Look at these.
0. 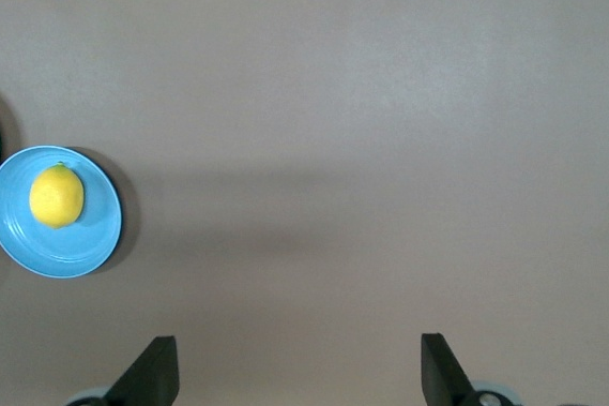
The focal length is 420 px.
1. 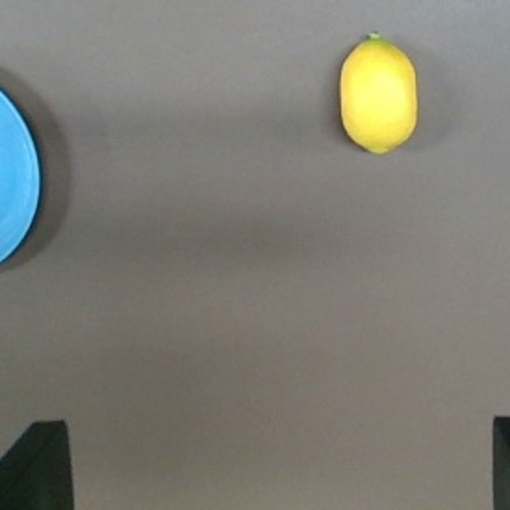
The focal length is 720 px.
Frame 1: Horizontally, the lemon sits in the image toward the right.
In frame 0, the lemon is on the left.
